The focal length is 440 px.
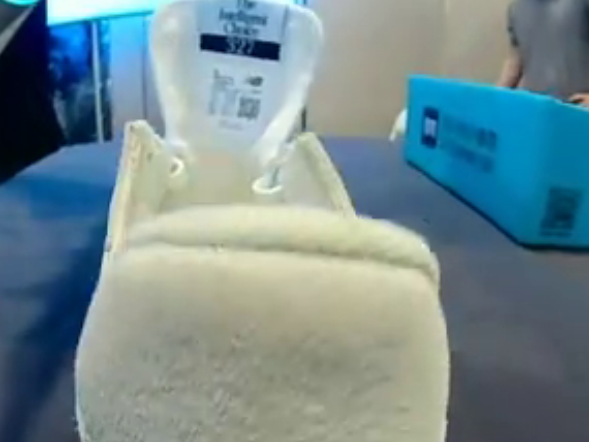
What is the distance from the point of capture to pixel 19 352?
7.87 inches

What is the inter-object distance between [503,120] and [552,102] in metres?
0.079

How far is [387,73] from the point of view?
75.90 inches

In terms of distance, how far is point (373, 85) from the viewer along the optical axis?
76.68 inches

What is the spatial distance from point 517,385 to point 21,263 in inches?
14.32

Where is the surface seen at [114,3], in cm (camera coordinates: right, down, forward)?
(-70.7, -93.6, 153.7)

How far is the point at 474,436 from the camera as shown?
16.2cm

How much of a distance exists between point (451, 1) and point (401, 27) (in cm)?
30.2

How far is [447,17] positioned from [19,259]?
2065 mm

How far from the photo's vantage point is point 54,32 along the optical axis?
172.0 cm

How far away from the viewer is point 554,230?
14.57 inches

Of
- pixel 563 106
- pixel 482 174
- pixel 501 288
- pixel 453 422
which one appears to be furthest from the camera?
pixel 482 174

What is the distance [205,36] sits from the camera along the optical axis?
17.0 centimetres

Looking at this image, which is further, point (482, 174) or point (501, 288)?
point (482, 174)

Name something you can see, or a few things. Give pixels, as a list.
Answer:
- white shoe [263, 412]

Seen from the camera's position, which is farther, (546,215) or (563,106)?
(546,215)

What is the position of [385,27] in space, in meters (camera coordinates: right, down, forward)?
(0.424, -0.904, 1.849)

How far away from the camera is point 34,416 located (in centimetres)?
15.7
